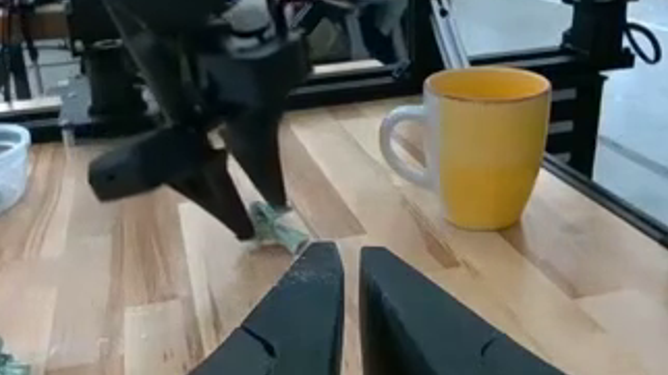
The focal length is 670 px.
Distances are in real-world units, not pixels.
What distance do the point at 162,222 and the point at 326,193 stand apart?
13.7cm

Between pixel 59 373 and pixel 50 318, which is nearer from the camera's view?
pixel 59 373

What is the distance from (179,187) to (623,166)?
8.044 ft

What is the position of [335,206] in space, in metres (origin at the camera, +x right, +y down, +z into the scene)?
(0.000, 0.015, 0.544)

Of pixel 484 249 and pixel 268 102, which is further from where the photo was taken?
pixel 484 249

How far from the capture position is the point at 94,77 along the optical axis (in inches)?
27.90

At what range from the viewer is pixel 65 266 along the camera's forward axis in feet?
1.547

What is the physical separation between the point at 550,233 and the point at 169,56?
294 millimetres

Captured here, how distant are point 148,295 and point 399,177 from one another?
0.250 m

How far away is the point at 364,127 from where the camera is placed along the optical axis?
709 millimetres

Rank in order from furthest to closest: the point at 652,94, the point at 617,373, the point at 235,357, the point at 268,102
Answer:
the point at 652,94 > the point at 268,102 > the point at 617,373 > the point at 235,357

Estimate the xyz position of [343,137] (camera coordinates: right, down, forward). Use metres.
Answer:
(0.008, -0.051, 0.680)

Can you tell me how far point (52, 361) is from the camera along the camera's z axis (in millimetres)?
375

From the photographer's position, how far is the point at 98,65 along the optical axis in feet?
2.300

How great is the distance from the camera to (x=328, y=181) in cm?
58.7

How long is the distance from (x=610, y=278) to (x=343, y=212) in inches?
7.75

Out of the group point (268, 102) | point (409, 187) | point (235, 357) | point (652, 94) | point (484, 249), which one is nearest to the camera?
point (235, 357)

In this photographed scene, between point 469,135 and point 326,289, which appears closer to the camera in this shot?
point 326,289

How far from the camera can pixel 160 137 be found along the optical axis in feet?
1.288

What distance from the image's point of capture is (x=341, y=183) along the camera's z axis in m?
0.581

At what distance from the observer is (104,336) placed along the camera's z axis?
0.397 m

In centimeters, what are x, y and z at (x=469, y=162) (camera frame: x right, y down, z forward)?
(9.3, -1.8, 47.1)
